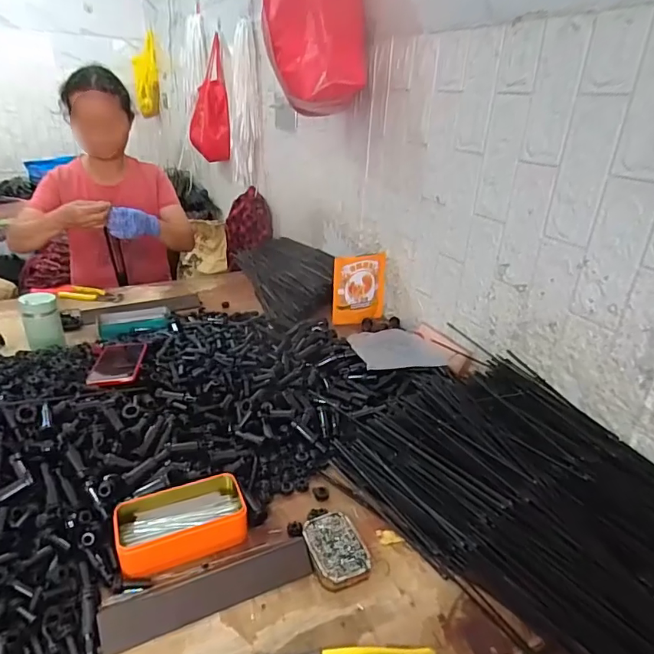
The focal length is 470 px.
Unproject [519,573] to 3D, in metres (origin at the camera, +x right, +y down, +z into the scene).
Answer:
(0.212, 0.272, 0.523)

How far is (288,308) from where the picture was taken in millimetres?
1147

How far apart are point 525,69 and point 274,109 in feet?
3.072

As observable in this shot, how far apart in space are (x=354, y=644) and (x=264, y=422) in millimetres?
331

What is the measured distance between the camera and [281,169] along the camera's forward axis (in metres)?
1.541

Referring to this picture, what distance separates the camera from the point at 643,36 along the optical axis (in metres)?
0.554

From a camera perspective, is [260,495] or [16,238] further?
[16,238]

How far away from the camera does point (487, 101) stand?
76.7 centimetres

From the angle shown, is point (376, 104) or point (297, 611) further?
point (376, 104)

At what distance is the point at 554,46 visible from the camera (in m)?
0.654

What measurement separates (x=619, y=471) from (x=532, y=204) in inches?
15.62

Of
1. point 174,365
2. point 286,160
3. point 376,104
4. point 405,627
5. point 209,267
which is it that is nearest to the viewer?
point 405,627

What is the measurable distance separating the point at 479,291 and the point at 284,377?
381mm

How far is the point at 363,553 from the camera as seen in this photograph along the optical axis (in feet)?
1.775

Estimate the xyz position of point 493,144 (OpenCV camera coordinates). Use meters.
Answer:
(0.271, -0.296, 0.771)

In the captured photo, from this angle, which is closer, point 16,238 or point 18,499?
point 18,499

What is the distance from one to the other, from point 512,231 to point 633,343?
0.248 meters

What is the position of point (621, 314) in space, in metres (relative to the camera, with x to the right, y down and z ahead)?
(0.394, -0.017, 0.634)

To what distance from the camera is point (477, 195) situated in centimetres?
81.7

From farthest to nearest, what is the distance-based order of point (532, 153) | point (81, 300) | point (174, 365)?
point (81, 300) → point (174, 365) → point (532, 153)

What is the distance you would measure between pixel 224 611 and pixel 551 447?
0.466 meters

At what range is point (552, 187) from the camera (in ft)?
2.266

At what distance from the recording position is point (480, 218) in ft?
2.691
